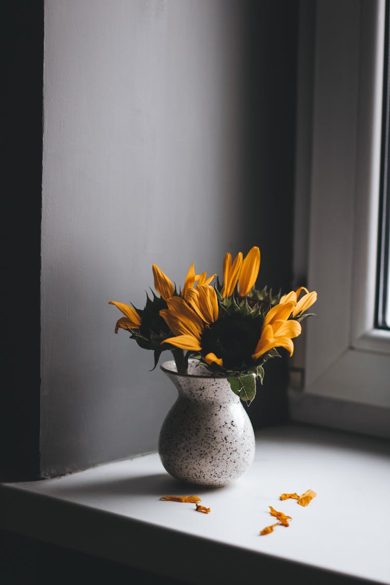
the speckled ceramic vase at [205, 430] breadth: 0.12 m
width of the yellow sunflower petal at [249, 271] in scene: 0.02 m
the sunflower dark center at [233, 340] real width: 0.07 m
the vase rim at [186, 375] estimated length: 0.08 m
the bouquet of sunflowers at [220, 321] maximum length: 0.23 m
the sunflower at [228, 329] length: 0.16 m
